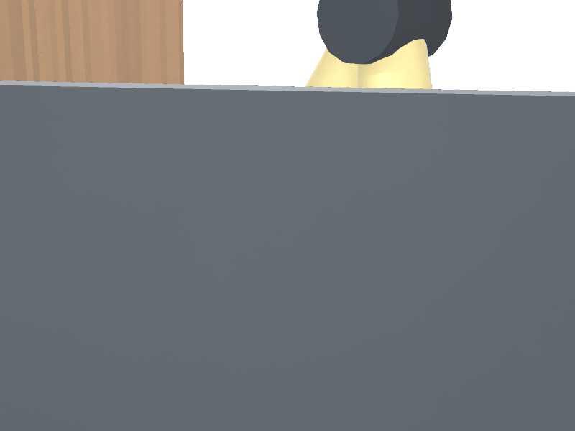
Do you think pixel (x=519, y=342) or pixel (x=320, y=14) is closer to the camera?
=> pixel (x=519, y=342)
Do you think pixel (x=536, y=62) or pixel (x=366, y=7) is closer to the camera?
=> pixel (x=366, y=7)
Do you think pixel (x=461, y=209) or pixel (x=445, y=29) is closer to the camera?
=> pixel (x=461, y=209)
What is the depth value of pixel (x=435, y=59)?
=> 127.7cm
Pixel (x=366, y=7) is how far from pixel (x=320, y=14)?
=> 5.9cm
